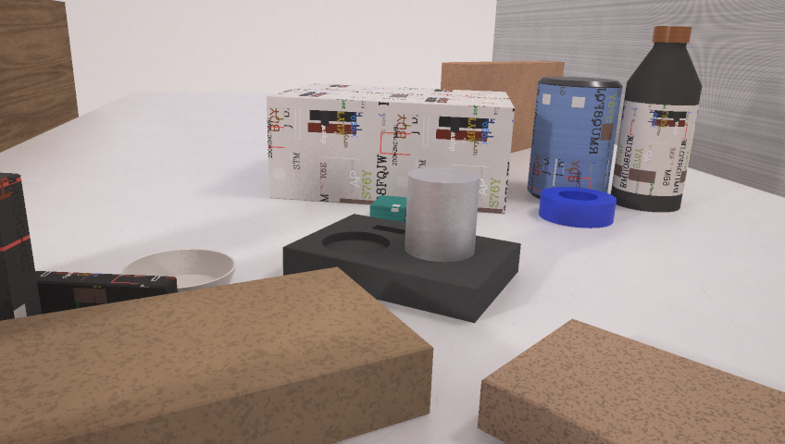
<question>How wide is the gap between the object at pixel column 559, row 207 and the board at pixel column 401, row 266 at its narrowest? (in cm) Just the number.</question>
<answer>12</answer>
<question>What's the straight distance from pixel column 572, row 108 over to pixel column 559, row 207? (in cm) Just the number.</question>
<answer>10</answer>
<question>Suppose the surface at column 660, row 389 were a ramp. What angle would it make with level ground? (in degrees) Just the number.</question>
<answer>0</answer>
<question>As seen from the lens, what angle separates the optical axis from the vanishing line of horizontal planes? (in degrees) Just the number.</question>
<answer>17</answer>
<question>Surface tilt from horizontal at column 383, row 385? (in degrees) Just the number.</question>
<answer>90</answer>
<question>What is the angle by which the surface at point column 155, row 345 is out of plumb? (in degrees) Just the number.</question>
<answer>90</answer>
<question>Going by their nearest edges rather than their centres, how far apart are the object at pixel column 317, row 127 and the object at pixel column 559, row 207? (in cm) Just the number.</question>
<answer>3</answer>
